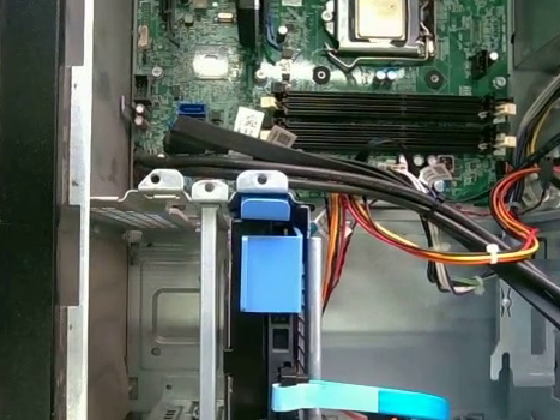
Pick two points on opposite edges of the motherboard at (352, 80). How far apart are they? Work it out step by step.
Physical size ≈ 24.3 cm
Endpoints: (134, 80), (507, 80)
Size in the image = 507 − 134 = 373 px
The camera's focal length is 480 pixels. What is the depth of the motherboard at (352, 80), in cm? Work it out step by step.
Distance = focal length × physical size ÷ size in the image = 480 × 24.3 ÷ 373 = 31.3 cm
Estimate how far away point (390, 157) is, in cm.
30.2
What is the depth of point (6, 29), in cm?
14.2
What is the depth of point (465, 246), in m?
0.247
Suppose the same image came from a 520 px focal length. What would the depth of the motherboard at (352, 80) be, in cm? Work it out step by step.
Distance = focal length × physical size ÷ size in the image = 520 × 24.3 ÷ 373 = 33.9 cm
